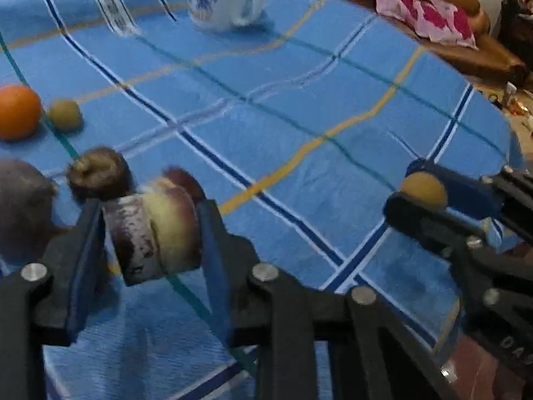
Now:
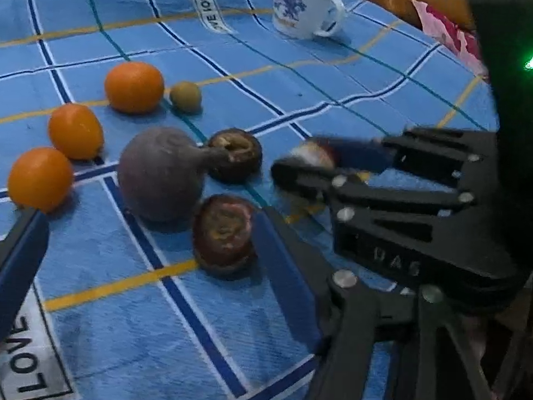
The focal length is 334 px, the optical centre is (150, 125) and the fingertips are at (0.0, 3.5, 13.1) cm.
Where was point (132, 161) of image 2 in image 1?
out of view
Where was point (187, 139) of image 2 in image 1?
[25, 171]
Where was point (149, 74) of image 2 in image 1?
[22, 100]
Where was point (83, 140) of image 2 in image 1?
out of view
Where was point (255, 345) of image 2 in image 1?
[97, 388]
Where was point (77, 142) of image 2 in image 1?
out of view
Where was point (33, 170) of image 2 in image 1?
out of view
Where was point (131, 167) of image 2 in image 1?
out of view
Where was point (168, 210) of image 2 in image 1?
[12, 245]
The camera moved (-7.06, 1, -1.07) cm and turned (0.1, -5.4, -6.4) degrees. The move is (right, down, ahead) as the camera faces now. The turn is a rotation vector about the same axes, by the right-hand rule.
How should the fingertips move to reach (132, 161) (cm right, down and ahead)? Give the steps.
In image 1: out of view, so can't triangulate
Estimated depth ≈ 16.3 cm
Right of the camera = (x - centre x) * depth / focal length = (132 - 150) * 16.3 / 334 = -0.9 cm
Down from the camera = (y - centre y) * depth / focal length = (161 - 125) * 16.3 / 334 = 1.8 cm
Offset = (right, down, depth) - fingertips = (-0.9, 1.8, 16.3) - (0.0, 3.5, 13.1) = (-0.9, -1.7, 3.2) cm
Between the fingers? no
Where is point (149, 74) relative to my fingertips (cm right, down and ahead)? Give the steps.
In image 1: (22, 100)
Lens distortion: too large to triangulate
Estimated depth ≈ 25.8 cm
Right of the camera = (x - centre x) * depth / focal length = (149 - 150) * 25.8 / 334 = -0.1 cm
Down from the camera = (y - centre y) * depth / focal length = (74 - 125) * 25.8 / 334 = -3.9 cm
Offset = (right, down, depth) - fingertips = (-0.1, -3.9, 25.8) - (0.0, 3.5, 13.1) = (-0.1, -7.4, 12.7) cm
Between the fingers? no
